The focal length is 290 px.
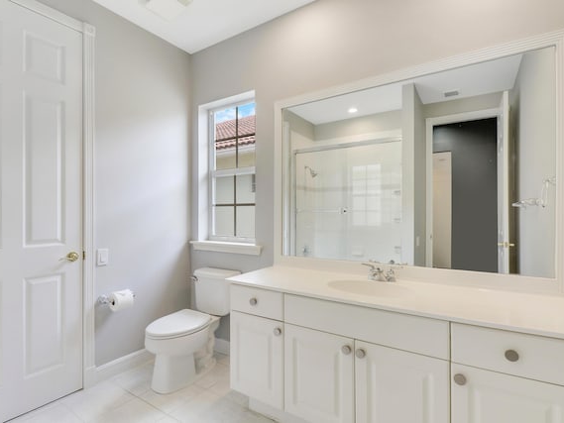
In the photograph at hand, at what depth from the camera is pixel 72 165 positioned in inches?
73.6

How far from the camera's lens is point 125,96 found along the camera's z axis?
2.17 meters

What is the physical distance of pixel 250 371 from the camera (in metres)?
1.64

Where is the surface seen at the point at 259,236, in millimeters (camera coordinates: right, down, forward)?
(-183, 197, 2282)

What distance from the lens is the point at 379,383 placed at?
1287mm

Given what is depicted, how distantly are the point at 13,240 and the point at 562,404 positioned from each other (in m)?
2.60

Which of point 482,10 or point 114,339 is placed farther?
point 114,339

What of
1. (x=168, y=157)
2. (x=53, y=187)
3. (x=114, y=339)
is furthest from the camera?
(x=168, y=157)

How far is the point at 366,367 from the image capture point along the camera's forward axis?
1314mm

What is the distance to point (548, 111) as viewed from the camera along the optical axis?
1396 mm

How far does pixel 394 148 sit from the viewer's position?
178 cm

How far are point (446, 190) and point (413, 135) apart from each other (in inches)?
14.7

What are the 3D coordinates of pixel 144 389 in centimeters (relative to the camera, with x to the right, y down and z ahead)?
(-94, 122, 194)

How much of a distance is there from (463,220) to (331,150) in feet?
2.94

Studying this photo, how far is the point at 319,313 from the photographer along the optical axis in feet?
4.69

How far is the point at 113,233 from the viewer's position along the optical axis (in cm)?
211

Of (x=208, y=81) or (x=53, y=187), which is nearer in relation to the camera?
(x=53, y=187)

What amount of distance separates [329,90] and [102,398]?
8.25 ft

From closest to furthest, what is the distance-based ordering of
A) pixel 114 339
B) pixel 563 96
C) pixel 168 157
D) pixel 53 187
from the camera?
1. pixel 563 96
2. pixel 53 187
3. pixel 114 339
4. pixel 168 157

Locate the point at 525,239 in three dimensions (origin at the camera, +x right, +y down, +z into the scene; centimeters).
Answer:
(118, 13, 144)

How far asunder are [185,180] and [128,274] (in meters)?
0.95

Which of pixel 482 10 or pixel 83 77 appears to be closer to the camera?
pixel 482 10

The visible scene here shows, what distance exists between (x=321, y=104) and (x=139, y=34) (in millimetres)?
1576
